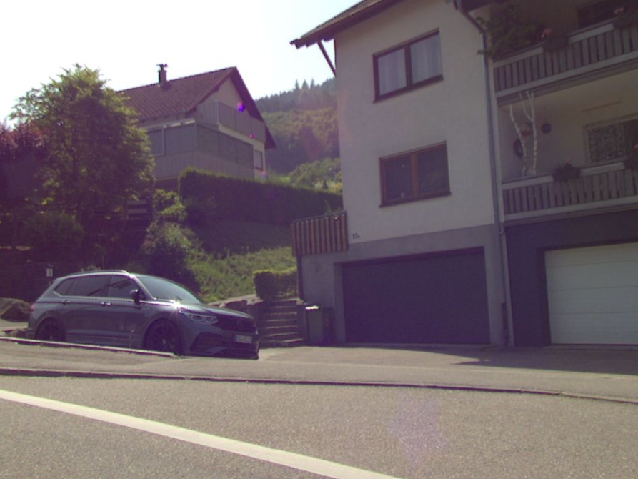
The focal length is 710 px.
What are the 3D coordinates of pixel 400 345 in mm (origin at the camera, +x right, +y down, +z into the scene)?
(2084, 2667, 18521)

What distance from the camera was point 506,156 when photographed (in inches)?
645

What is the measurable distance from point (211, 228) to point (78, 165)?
6.43 meters

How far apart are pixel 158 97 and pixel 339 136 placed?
27125 mm

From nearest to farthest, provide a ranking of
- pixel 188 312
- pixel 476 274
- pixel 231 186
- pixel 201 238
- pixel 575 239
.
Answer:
pixel 188 312, pixel 575 239, pixel 476 274, pixel 201 238, pixel 231 186

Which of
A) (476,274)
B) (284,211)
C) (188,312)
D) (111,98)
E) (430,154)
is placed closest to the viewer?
(188,312)

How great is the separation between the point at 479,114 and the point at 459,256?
131 inches

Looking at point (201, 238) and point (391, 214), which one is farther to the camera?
point (201, 238)

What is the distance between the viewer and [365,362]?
14443 mm

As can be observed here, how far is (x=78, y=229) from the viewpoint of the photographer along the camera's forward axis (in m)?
25.2

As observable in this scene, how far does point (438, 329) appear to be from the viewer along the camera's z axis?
1784cm

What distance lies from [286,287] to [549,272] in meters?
9.08

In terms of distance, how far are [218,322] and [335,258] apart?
9021mm

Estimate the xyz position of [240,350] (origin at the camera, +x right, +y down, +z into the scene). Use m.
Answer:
(-1.27, 1.74, 11.42)

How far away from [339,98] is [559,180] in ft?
23.7

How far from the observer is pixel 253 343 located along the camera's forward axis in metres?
11.6

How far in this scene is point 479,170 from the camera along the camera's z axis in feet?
54.5

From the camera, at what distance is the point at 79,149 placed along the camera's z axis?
26826mm

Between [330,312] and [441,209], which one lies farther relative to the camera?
[330,312]

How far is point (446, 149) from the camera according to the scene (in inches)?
705

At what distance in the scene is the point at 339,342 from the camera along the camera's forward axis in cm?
2000

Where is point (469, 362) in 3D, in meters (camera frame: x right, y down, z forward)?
(2.86, 2.29, 13.82)

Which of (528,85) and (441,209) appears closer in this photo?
(528,85)
